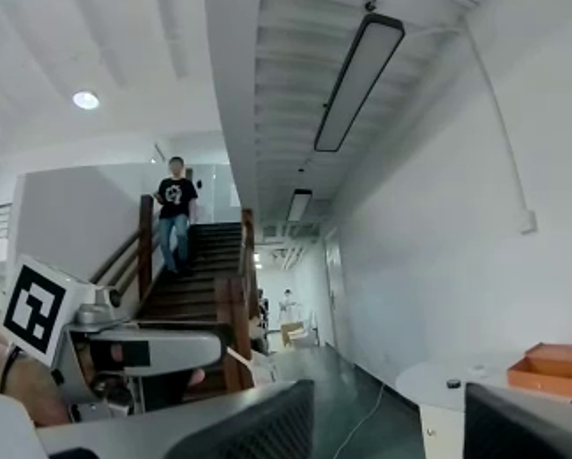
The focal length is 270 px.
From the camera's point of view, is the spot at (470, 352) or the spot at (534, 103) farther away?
the spot at (470, 352)
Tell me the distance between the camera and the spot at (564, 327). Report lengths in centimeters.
60.0 centimetres
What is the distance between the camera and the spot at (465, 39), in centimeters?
113.0 centimetres
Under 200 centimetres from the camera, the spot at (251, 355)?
yes
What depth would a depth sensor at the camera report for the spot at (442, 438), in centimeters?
65.2 centimetres
